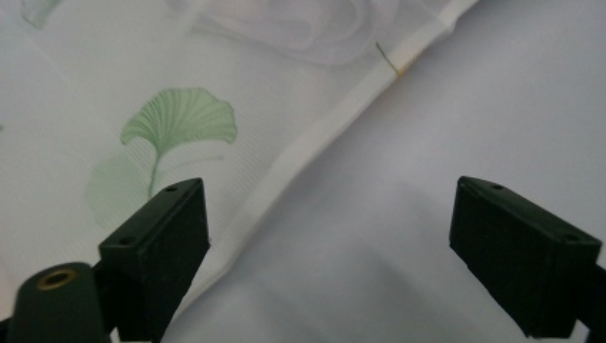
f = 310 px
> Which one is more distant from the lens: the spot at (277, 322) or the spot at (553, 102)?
the spot at (553, 102)
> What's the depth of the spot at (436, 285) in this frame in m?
0.128m
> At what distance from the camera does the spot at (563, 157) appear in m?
0.161m
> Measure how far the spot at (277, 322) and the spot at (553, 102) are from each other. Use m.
0.195m
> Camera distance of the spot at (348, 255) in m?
0.133m
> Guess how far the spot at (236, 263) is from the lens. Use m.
0.129m
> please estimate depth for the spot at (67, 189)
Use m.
0.137m
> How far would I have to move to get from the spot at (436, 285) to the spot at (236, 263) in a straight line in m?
0.084m
